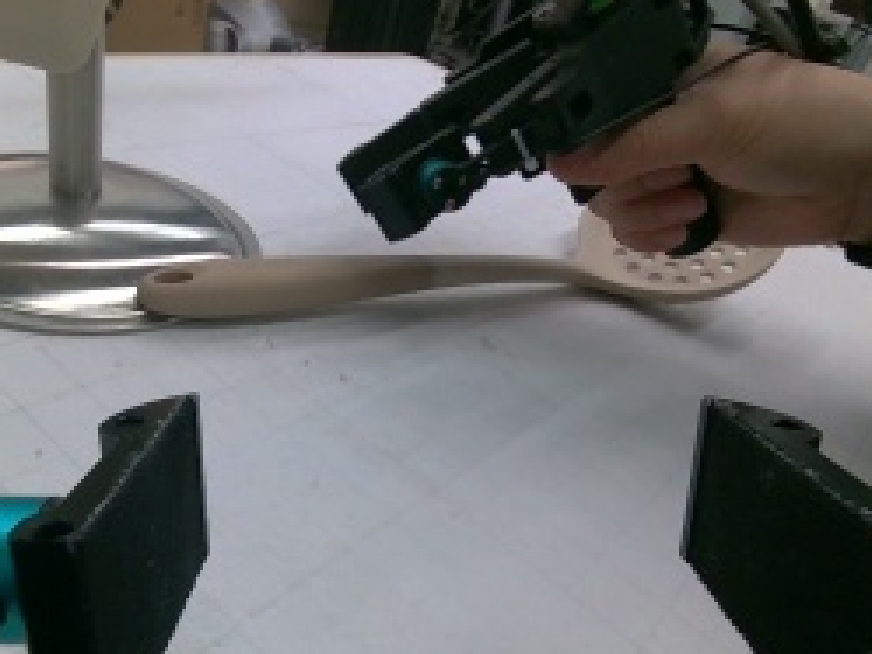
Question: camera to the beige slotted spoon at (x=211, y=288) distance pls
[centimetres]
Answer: 26.9 centimeters.

